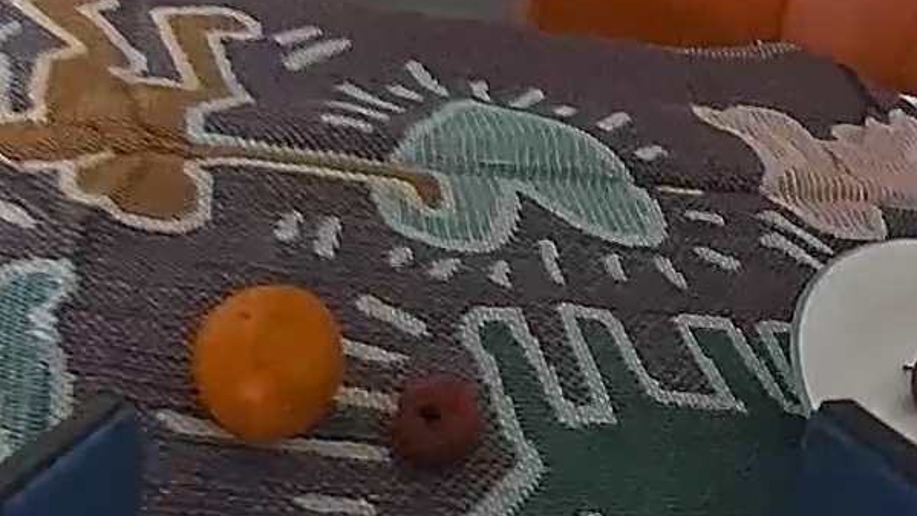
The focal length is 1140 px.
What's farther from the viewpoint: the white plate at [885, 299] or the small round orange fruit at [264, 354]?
The white plate.

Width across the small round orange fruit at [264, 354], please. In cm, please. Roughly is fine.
4 cm.

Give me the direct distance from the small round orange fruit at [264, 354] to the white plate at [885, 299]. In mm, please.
219 mm.

